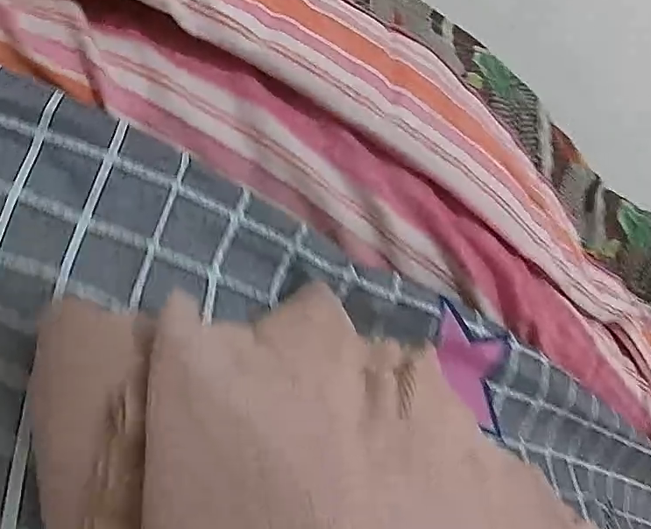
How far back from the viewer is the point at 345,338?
12.93 inches

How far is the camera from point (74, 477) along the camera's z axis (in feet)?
0.49

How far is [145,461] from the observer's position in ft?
0.51

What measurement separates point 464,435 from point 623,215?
0.45 m

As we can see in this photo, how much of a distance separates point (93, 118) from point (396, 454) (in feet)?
0.84

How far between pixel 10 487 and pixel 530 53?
66.2 centimetres

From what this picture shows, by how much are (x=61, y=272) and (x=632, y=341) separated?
0.55 meters

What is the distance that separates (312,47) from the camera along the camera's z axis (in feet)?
1.13

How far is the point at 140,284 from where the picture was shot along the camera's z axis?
28.2 centimetres

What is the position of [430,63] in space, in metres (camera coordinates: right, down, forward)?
(0.096, -0.173, 0.434)

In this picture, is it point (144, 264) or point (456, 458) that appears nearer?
point (144, 264)

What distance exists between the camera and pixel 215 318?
29.8 centimetres

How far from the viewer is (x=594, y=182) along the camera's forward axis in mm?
642

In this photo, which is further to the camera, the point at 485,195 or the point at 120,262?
the point at 485,195

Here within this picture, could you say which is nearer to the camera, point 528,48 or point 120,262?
point 120,262

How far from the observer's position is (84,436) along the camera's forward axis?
160mm

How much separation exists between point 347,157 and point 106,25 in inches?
6.98

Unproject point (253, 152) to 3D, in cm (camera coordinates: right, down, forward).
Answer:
(-4.3, -7.2, 34.2)

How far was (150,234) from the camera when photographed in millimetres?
290

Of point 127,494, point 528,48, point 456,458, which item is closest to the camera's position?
point 127,494

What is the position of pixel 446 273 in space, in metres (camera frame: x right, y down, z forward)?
(0.092, 0.003, 0.406)

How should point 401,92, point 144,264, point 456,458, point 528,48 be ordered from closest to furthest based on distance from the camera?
point 144,264
point 456,458
point 401,92
point 528,48

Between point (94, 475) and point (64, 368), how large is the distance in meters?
0.05
